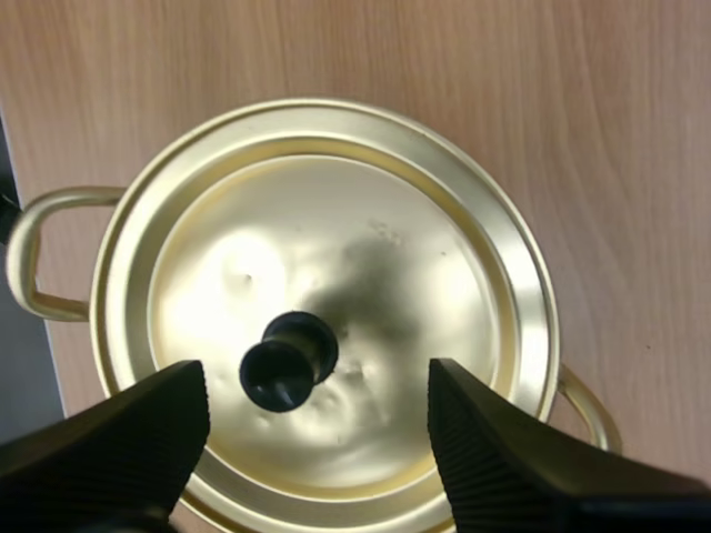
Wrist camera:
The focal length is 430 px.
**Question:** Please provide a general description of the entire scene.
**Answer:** A gold-coloured metal pot with side handles stands on a wood-grain surface, viewed from above. It is covered by a matching lid with a black knob. Two dark gripper fingers extend into the view from the lower edge.

**Question:** Give the depth of the spot at (396, 90) relative to the camera.
**Answer:** approximately 0.208 m

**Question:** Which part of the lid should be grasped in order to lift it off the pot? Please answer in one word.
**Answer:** Knob

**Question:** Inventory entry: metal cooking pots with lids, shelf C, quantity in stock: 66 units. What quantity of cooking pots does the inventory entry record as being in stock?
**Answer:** The inventory entry records 66 units in stock.

**Question:** depth of the spot at (222, 215)
**Answer:** approximately 0.152 m

**Question:** Which is further off, the spot at (132, 199) or the spot at (227, 98)?
**Answer:** the spot at (227, 98)

**Question:** Is the lid located at (333, 255) or the spot at (450, 90) the nearer one?
**Answer:** the lid located at (333, 255)

